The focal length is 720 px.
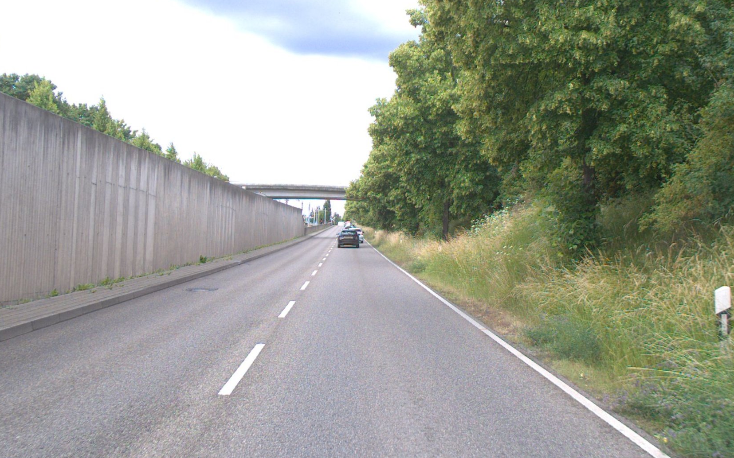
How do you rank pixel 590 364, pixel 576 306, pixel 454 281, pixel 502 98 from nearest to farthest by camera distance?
pixel 590 364, pixel 576 306, pixel 502 98, pixel 454 281

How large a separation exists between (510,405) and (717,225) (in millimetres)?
5590

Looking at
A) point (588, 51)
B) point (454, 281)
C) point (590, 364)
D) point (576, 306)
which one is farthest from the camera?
point (454, 281)

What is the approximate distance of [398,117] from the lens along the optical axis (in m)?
32.0

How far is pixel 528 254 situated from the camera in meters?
14.9

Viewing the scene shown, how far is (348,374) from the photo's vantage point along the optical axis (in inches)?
307

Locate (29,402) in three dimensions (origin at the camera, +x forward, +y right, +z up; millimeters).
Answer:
(6404, -3015, -1479)

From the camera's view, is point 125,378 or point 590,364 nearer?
point 125,378

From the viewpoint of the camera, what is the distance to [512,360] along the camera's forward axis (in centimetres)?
867

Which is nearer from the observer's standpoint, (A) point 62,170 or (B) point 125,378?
(B) point 125,378

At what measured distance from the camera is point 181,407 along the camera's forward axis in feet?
20.7

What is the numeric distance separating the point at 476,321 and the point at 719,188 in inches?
175

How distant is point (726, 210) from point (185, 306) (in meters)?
10.1

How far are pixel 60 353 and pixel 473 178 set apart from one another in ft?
80.3

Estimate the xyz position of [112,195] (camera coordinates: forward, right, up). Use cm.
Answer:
(1704, -604, 77)

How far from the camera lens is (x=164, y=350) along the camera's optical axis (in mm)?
9157

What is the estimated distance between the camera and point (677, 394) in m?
5.99

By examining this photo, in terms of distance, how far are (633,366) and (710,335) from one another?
127cm

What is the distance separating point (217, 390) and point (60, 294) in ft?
27.8

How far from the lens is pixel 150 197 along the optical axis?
20216mm

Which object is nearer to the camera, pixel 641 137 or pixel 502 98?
pixel 641 137

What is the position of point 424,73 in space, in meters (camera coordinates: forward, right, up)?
(33.40, 2.67, 6.94)

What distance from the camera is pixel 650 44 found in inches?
468
